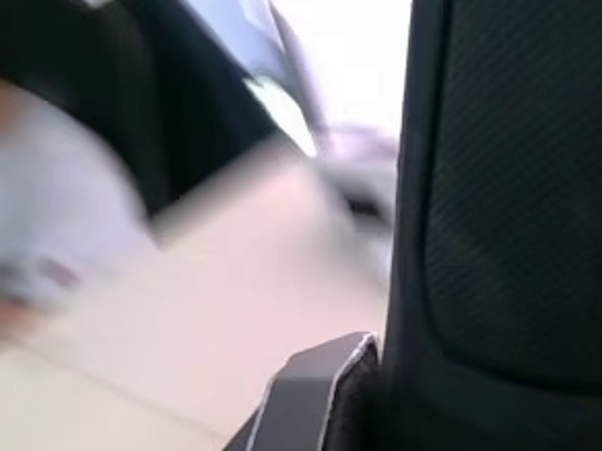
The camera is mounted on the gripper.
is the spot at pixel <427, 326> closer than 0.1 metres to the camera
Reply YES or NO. YES
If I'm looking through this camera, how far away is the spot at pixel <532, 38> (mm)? 61
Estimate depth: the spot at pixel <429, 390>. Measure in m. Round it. 0.07
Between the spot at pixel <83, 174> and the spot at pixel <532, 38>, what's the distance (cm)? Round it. 101
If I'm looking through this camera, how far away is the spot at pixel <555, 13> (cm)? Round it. 6
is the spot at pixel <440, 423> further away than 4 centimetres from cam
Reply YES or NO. YES
